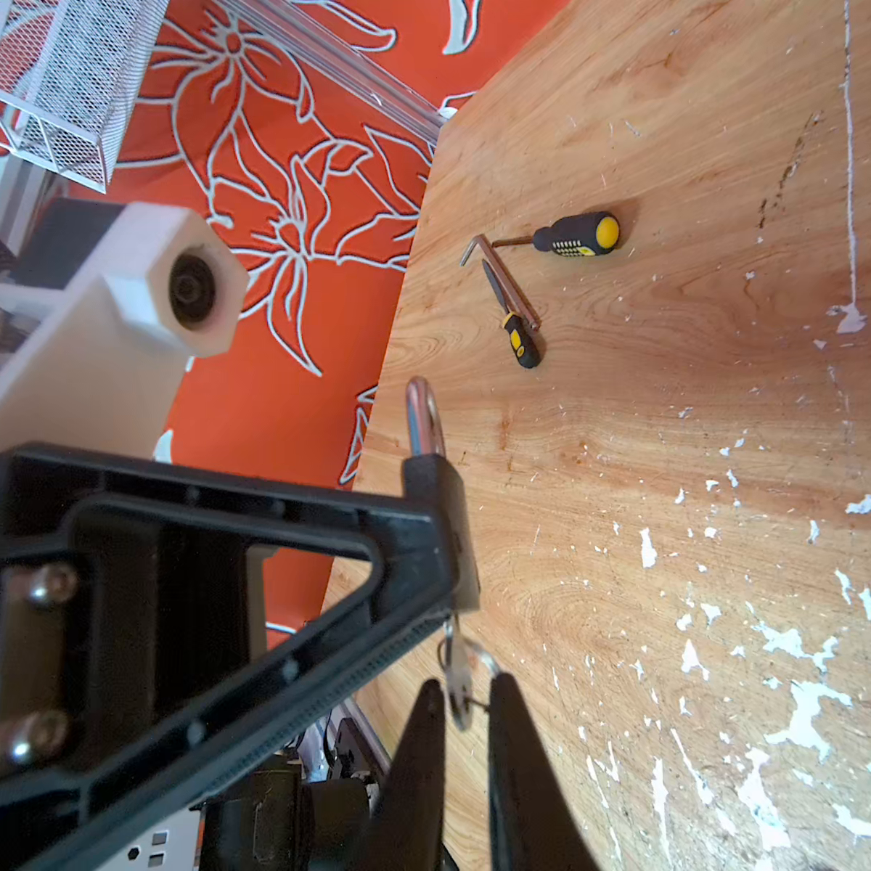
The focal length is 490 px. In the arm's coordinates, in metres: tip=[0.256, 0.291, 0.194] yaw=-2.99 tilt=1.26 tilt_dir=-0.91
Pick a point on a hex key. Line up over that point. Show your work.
Hex key: at (500, 271)
Where the gripper would land: (464, 700)
Offset right in the image ≈ -0.183 m (as if seen from straight overhead; perspective puts the point's pixel right of the landing spot)
Offset up in the image ≈ 0.353 m
Image right, in the arm's axes = (cos(yaw), sin(yaw)) = (cos(-2.99), sin(-2.99)) = (-0.989, -0.151)
Image up, in the arm's axes = (-sin(yaw), cos(yaw)) = (0.151, -0.989)
Move = offset right * image right + offset up * image up = -0.183 * (-0.989, -0.151) + 0.353 * (0.151, -0.989) = (0.234, -0.321) m
Goal = tip + move = (0.256, 0.291) + (0.234, -0.321) = (0.490, -0.030) m
Length of the move = sqrt(0.234^2 + (-0.321)^2) = 0.397 m
Lined up before the move (within 0.02 m)? 0.397 >= 0.02, so no
